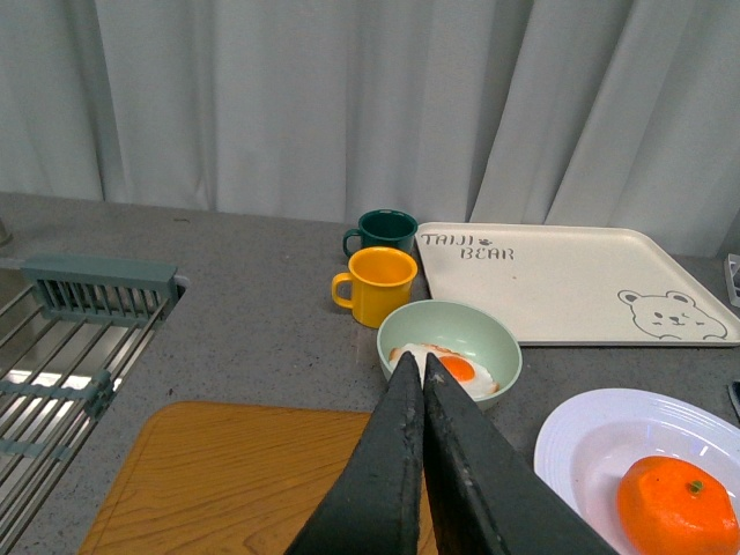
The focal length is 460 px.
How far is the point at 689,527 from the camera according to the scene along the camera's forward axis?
29.8 cm

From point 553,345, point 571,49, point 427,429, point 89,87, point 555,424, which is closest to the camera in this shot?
point 427,429

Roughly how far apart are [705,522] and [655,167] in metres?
0.521

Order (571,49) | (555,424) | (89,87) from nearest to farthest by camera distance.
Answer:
(555,424)
(571,49)
(89,87)

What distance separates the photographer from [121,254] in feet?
2.075

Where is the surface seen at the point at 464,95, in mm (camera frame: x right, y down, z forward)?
(127, -251, 611)

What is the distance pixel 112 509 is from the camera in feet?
1.074

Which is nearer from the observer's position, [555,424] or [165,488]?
[165,488]

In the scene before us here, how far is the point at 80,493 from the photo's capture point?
0.348 metres

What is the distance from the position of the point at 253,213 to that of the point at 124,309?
0.242 m

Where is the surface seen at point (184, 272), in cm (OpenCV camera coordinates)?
(-24.3, -1.6, 60.5)

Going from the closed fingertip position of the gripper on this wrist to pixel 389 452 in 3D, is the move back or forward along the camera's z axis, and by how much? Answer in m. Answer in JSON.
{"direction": "back", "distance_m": 0.033}

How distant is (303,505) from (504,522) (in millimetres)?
319

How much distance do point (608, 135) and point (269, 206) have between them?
503 millimetres

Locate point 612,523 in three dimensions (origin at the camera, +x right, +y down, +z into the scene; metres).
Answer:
(0.186, 0.183, 0.350)

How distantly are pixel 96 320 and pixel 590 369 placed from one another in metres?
0.612

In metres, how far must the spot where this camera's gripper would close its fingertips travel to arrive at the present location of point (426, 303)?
0.382

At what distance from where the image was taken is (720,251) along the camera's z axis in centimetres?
72.0

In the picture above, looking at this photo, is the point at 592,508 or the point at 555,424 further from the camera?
the point at 555,424

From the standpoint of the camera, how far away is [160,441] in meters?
0.378

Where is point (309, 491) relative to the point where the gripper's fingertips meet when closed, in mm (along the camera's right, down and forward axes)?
(-56, 139, 247)

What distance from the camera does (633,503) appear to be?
1.077 ft

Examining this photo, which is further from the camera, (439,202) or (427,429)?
(439,202)

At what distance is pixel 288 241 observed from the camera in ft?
2.243

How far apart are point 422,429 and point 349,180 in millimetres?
649

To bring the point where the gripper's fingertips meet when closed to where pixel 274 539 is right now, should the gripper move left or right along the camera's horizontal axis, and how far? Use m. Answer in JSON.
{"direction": "left", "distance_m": 0.076}

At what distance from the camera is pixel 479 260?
0.655m
